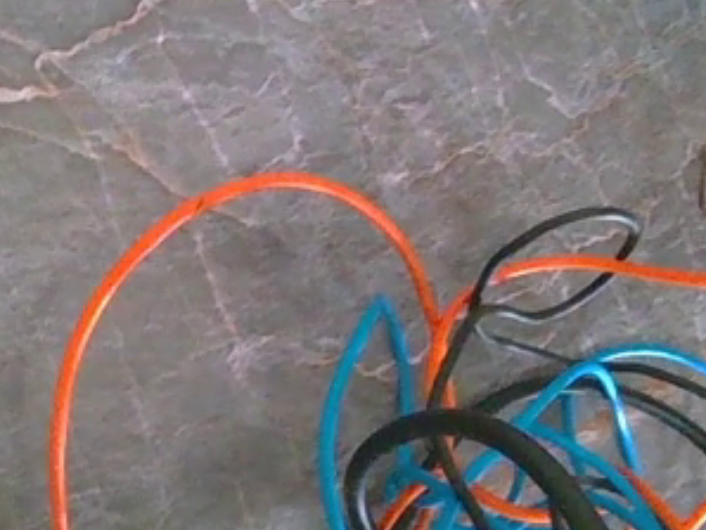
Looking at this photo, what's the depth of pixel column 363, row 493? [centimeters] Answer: Approximately 14.0 centimeters.
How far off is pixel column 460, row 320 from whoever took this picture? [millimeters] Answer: Approximately 159 millimeters.
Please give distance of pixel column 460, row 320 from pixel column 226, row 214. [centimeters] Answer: Approximately 4.5 centimeters.
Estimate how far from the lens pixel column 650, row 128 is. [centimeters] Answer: Approximately 18.3 centimeters.
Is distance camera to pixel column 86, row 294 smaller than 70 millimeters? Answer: No.
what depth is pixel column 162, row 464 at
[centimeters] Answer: Approximately 13.4 centimeters.
